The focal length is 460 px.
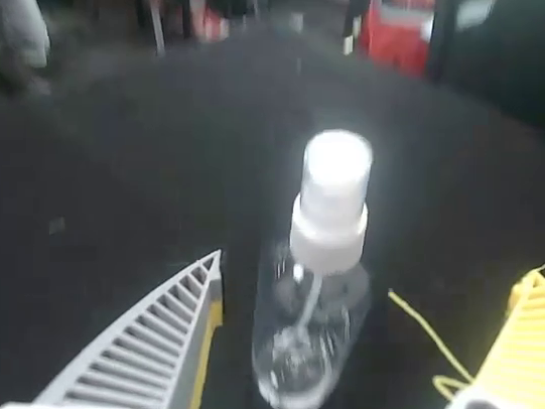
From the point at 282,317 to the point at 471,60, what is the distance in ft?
2.053

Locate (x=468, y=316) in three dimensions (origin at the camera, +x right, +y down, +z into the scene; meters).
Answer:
(0.109, 0.062, 0.256)

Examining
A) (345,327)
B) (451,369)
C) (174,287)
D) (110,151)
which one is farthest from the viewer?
(110,151)

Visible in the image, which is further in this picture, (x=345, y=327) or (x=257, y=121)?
(x=257, y=121)

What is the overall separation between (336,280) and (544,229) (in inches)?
9.32

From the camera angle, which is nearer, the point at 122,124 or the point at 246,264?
the point at 246,264

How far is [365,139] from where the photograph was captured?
37.3cm

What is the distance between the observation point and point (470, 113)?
41.0cm

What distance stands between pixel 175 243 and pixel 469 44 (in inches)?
22.44

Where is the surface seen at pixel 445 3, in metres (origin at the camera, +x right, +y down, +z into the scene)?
(0.252, -0.292, 0.658)

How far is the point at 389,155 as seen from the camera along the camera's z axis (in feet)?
1.176

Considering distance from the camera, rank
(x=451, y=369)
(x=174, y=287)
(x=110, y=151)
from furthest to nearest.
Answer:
1. (x=110, y=151)
2. (x=451, y=369)
3. (x=174, y=287)

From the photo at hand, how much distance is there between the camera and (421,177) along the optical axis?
0.341 metres

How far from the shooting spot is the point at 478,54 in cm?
63.9

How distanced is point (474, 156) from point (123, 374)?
34.2cm

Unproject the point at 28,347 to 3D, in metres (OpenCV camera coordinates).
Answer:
(-0.119, 0.070, 0.230)

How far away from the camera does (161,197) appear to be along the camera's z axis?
31.1cm

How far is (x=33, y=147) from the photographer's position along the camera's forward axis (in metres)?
0.344

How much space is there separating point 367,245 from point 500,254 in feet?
0.277

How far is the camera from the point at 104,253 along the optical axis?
0.274 meters

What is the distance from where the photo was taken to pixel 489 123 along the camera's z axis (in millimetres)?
399

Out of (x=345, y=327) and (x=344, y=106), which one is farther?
(x=344, y=106)

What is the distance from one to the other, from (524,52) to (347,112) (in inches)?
12.10
